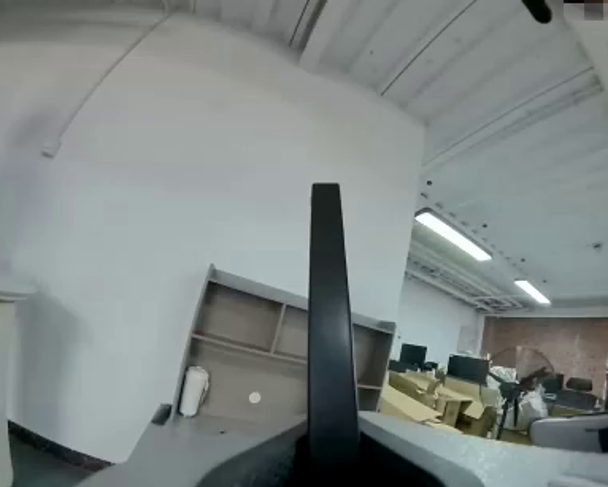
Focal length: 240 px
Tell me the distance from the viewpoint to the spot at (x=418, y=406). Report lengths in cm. Approx. 123.0 cm.
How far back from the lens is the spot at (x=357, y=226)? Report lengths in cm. Approx. 129.5 cm.
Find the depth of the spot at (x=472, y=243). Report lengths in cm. Approx. 228.0 cm.
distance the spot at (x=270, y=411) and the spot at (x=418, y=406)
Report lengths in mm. Approx. 1032 mm.
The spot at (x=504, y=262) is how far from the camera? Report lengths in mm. Approx. 3161 mm.
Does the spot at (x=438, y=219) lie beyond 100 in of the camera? Nope.
